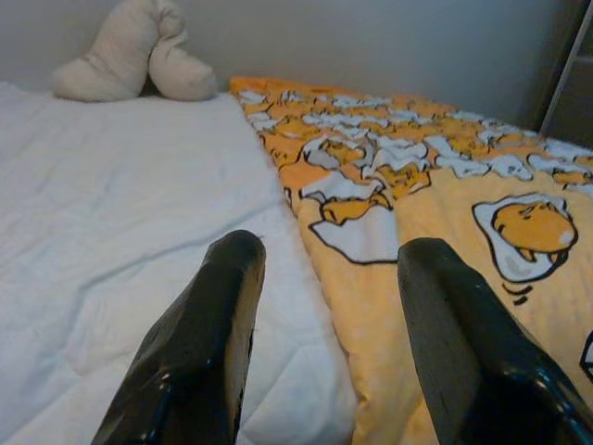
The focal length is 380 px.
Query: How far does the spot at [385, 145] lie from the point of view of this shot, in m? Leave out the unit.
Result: 0.837
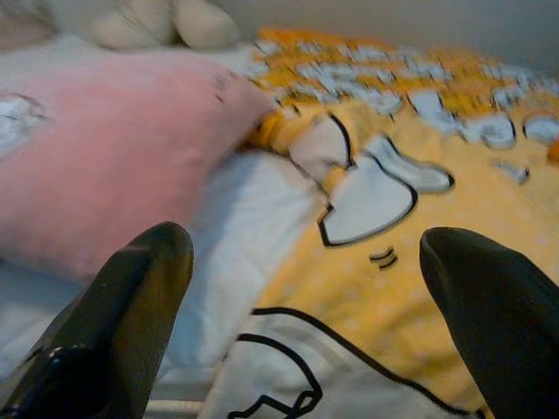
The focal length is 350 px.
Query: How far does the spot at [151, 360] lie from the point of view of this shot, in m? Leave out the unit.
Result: 0.073
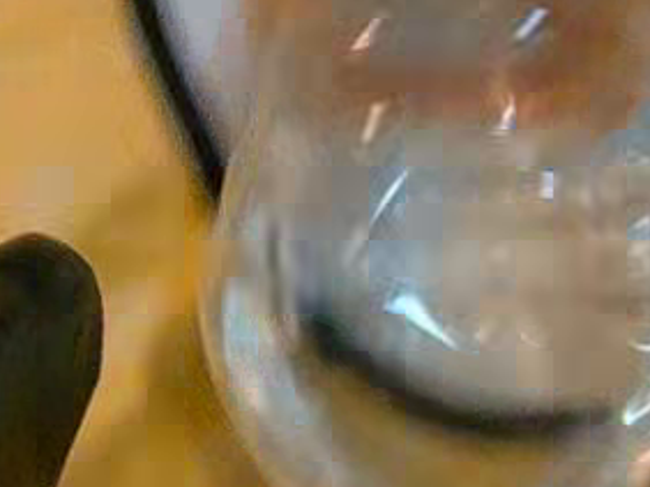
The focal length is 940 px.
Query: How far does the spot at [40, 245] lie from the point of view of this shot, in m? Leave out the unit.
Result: 0.098
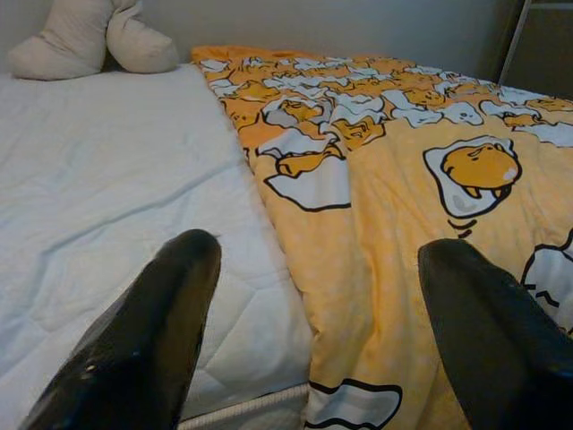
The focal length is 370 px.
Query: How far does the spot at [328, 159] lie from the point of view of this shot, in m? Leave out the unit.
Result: 0.499
